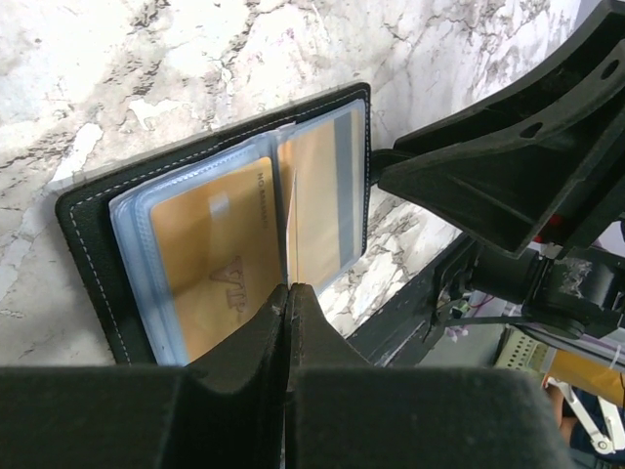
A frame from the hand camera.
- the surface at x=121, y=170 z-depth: 0.13 meters
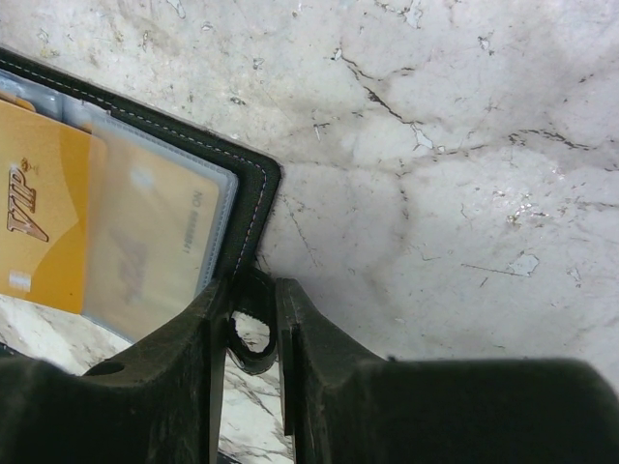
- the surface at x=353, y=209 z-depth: 0.13 meters
